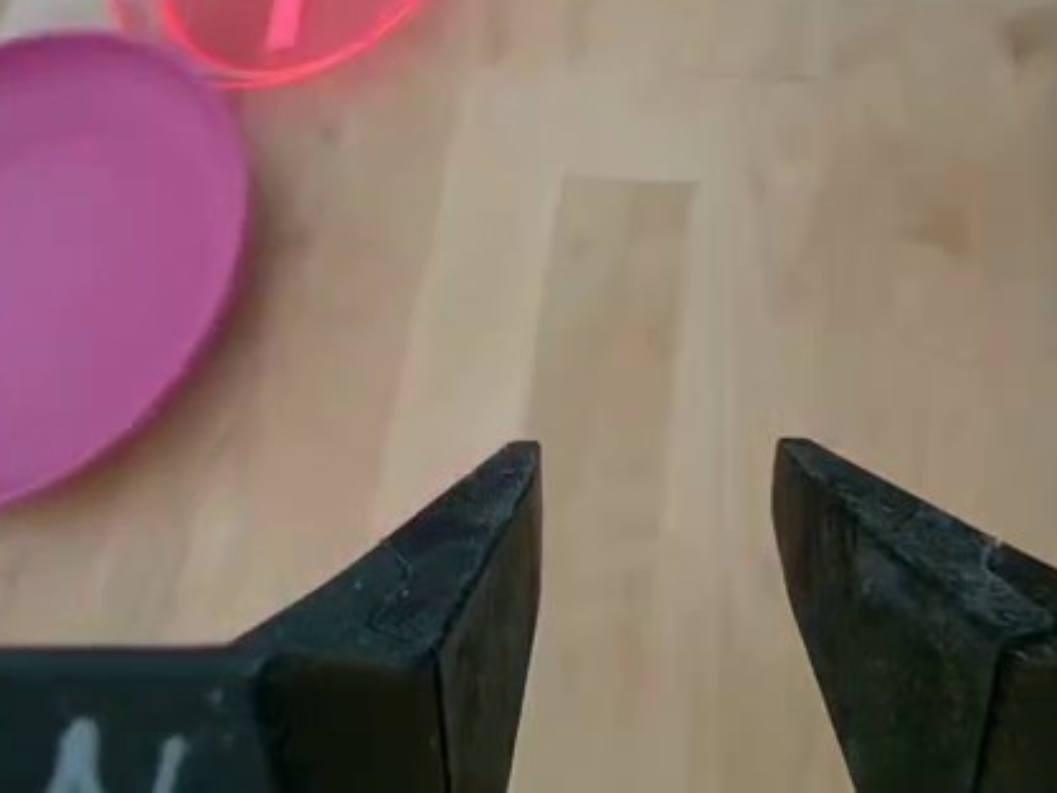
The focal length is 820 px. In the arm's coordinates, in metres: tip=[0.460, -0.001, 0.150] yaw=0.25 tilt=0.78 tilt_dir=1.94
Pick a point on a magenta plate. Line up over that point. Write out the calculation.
Magenta plate: pixel (6, 249)
Spot straight below the gripper: (679, 611)
Gap right in the picture ≈ -0.259 m
Gap up in the picture ≈ 0.139 m
Picture right, in the arm's axes = (cos(yaw), sin(yaw)) = (cos(0.25), sin(0.25)) = (0.969, 0.247)
Picture up, in the arm's axes = (-sin(yaw), cos(yaw)) = (-0.247, 0.969)
Move = gap right * picture right + gap up * picture up = -0.259 * (0.969, 0.247) + 0.139 * (-0.247, 0.969) = (-0.285, 0.071) m
New position = tip + move = (0.460, -0.001) + (-0.285, 0.071) = (0.175, 0.070) m
Distance to move = sqrt((-0.285)^2 + 0.071^2) = 0.294 m
Already lined up (within 0.02 m)? 0.294 >= 0.02, so no
